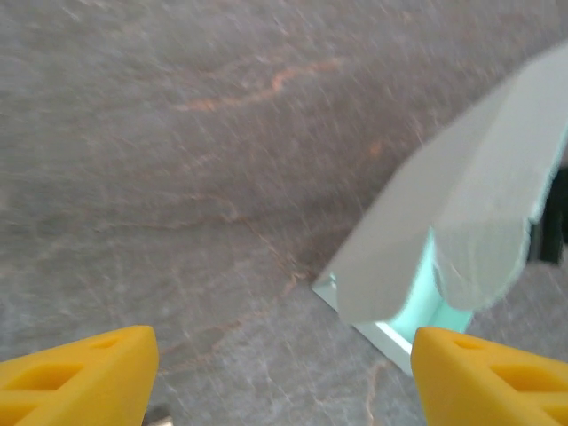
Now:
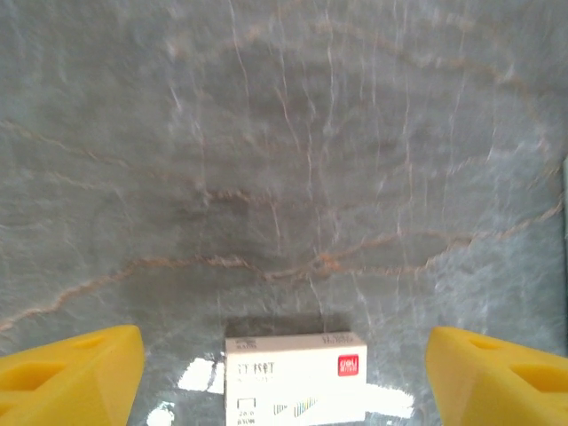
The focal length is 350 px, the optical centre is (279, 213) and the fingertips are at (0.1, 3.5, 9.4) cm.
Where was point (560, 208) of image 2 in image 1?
[295, 280]
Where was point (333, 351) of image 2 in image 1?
out of view
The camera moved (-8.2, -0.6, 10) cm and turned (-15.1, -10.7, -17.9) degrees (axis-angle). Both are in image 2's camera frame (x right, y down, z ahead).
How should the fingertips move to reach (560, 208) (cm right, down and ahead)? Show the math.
In image 1: (295, 280)
Lens distortion: small
With the camera's turn undone = (295, 280) rotated by (15.1, 10.7, 17.9) degrees = (353, 201)
Shift in x = 353 - 560 = -207 px
Pixels from centre = 353 - 279 = 74 px
Depth = (focal length * move right - pixels from centre * move ahead) / shift = (350 * (-8.2) - 74 * 10) / (-207) = (-2870 - 740) / (-207) = -3610 / (-207) = 17.4 cm
Right of the camera = (x - centre x) * depth / focal length = (560 - 279) * 17.4 / 350 = 14.0 cm
Down from the camera = (y - centre y) * depth / focal length = (208 - 213) * 17.4 / 350 = -0.2 cm
From the fingertips = (right, down, depth) - fingertips = (14.0, -0.2, 17.4) - (0.1, 3.5, 9.4) = (13.9, -3.7, 8.0) cm
Between the fingers? no
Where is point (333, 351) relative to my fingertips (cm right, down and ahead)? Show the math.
In image 1: out of view, so can't triangulate
Depth by eye ~ 13.4 cm
Right of the camera = (x - centre x) * depth / focal length = (333 - 279) * 13.4 / 350 = 2.1 cm
Down from the camera = (y - centre y) * depth / focal length = (351 - 213) * 13.4 / 350 = 5.3 cm
From the fingertips = (right, down, depth) - fingertips = (2.1, 5.3, 13.4) - (0.1, 3.5, 9.4) = (2.0, 1.8, 4.0) cm
Between the fingers? no
